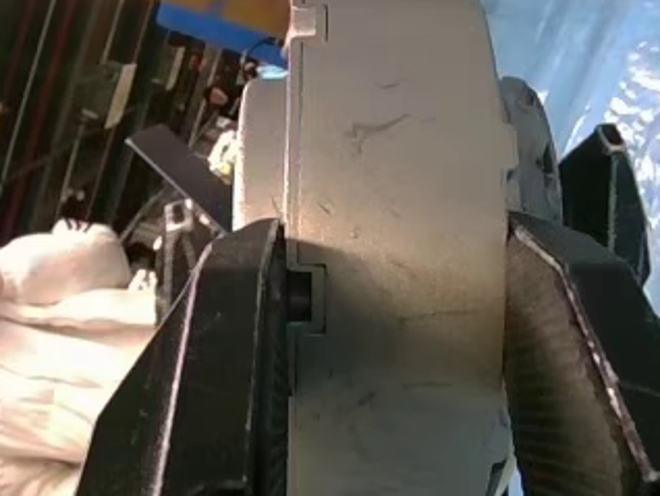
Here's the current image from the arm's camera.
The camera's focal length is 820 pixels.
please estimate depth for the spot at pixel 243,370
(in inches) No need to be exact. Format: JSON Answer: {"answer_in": 3}
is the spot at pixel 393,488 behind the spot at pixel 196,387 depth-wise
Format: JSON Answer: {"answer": true}
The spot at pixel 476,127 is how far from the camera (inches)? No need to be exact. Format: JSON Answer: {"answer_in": 4}
